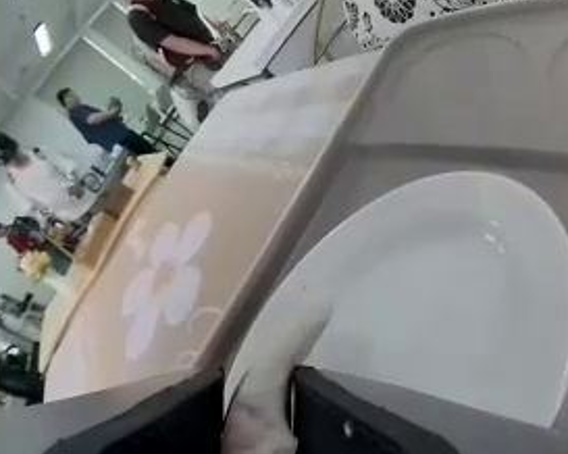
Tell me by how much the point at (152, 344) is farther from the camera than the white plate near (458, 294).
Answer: Around 6 inches, I think.
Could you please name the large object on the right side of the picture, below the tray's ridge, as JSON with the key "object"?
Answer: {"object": "plate"}
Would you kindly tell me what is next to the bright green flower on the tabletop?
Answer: The flower on the tabletop is white rather than bright green, and the grey tray is next to it.
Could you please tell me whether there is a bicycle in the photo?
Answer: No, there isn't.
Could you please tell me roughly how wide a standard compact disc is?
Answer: About 12 cm across.
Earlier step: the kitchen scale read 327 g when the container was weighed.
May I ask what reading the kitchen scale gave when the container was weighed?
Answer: The kitchen scale read 327 g.
